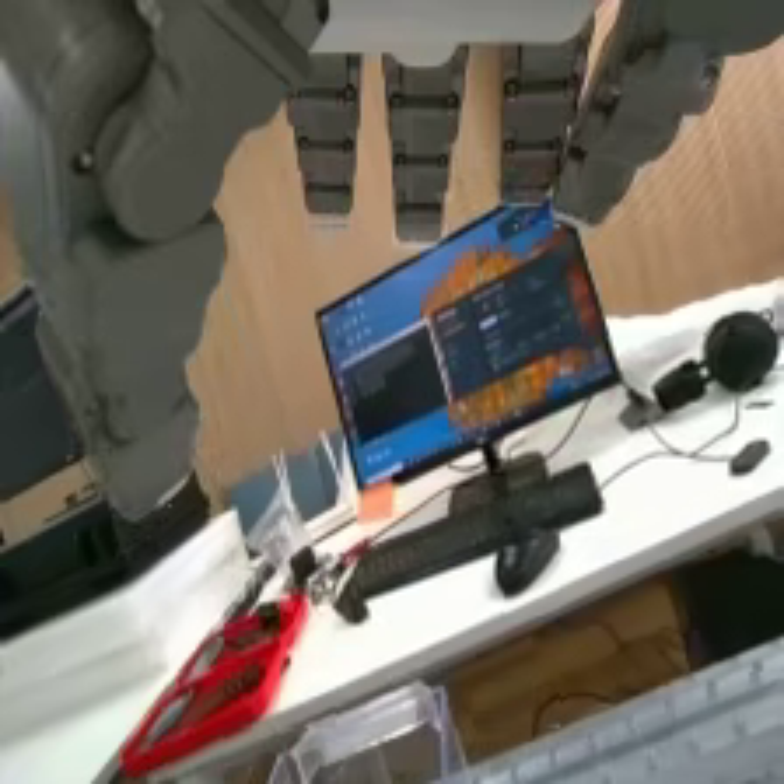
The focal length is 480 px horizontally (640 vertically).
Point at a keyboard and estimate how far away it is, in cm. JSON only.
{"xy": [572, 495], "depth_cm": 74.5}
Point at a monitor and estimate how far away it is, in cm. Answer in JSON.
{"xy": [495, 330], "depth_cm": 95.2}
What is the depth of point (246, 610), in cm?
115.7
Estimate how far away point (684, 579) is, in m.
0.970
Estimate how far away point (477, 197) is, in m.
2.651
